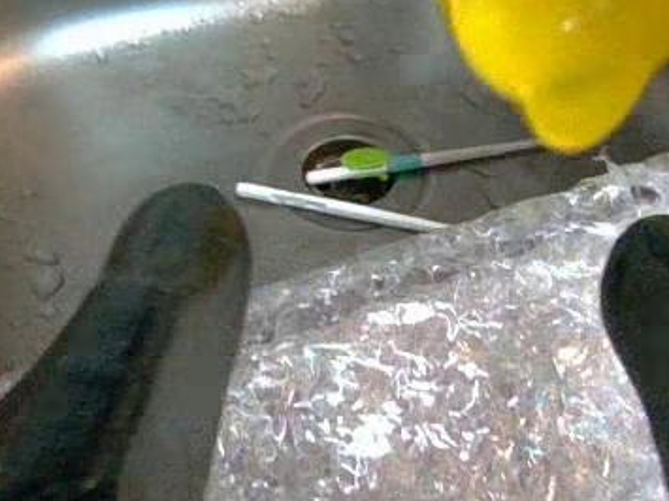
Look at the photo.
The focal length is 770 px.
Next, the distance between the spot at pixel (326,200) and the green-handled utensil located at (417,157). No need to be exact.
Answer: The distance is about 0.06 meters.
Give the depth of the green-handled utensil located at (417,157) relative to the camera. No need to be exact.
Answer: Approximately 0.41 meters.
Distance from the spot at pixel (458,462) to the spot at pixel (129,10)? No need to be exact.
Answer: Approximately 0.38 meters.
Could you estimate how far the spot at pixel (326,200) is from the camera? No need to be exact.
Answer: Around 0.39 meters.
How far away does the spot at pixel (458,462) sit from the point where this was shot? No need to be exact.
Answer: Depth: 0.12 meters.
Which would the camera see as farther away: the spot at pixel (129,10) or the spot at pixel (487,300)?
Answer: Probably the spot at pixel (129,10).
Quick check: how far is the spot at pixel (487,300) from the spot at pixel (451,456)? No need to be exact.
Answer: Roughly 0.03 meters in a straight line.
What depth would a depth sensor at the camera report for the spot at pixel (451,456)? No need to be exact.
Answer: Looks like 0.12 meters.
